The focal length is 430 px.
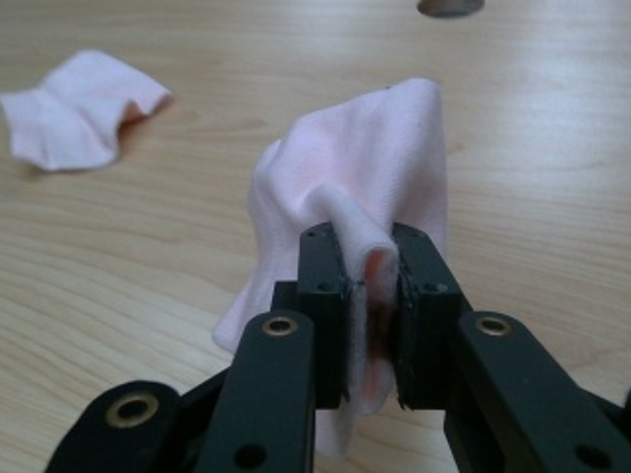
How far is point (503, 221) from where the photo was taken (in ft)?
0.62

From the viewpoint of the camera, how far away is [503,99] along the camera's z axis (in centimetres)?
24.1

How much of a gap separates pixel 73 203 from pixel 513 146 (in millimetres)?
242

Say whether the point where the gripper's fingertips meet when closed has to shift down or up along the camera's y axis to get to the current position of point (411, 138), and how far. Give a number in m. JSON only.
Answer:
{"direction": "up", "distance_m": 0.027}

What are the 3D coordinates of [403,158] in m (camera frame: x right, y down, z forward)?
(0.019, -0.017, 0.091)

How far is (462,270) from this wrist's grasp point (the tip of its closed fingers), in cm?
8.1

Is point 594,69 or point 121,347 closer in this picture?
point 121,347

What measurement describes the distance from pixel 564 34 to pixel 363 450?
0.925 ft

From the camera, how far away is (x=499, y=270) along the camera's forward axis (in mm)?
173

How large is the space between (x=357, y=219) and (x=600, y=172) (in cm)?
17.1

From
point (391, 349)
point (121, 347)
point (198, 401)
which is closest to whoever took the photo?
point (198, 401)

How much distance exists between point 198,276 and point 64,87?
0.19 m

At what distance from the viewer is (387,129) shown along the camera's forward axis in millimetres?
94

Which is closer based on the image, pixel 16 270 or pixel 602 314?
pixel 602 314

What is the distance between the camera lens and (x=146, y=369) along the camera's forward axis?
0.566ft

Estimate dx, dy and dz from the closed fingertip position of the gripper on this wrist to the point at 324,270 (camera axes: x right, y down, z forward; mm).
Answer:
(-10, 0, -37)

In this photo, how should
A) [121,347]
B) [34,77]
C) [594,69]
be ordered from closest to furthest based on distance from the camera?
[121,347] → [594,69] → [34,77]

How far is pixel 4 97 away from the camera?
279 millimetres

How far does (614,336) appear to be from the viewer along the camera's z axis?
0.489ft

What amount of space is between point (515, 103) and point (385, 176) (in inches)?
7.34

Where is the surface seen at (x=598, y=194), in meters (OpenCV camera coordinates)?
(0.128, -0.019, 0.189)

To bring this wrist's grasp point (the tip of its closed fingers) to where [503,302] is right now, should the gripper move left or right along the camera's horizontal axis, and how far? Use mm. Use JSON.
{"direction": "right", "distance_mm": 61}

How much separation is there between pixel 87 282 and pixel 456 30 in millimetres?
281

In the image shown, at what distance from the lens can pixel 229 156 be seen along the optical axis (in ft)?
0.81

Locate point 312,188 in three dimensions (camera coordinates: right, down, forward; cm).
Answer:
(-0.1, -1.1, 10.0)

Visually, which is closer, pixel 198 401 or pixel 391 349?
pixel 198 401

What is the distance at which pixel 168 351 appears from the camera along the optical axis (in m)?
0.18
